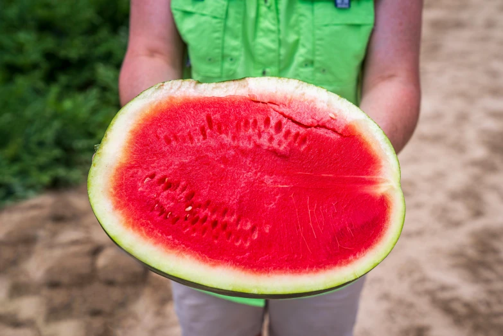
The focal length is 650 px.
- closer to camera: the spot at pixel (350,63) or the watermelon half? Tell me briefly.
- Looks like the watermelon half.
- Camera-to-spot at pixel (168,201) range? Answer in a sentence.
- The camera is 719 mm from the spot at pixel (168,201).
- How far off is the spot at pixel (248,248) from whoever took this picture? Answer in a sentence.
- It's about 704 mm away.
- Distance of the spot at pixel (253,260) from the lens? Tell me briefly.
- Estimated at 696 mm.
- How far apart, point to point, are the spot at pixel (253,260) and the spot at pixel (248,248)? Tell me briefly.
- Approximately 15 mm.
- How far is the watermelon half near (247,188) to the spot at pixel (350,63)? Tell me briefly.
- About 246 mm.
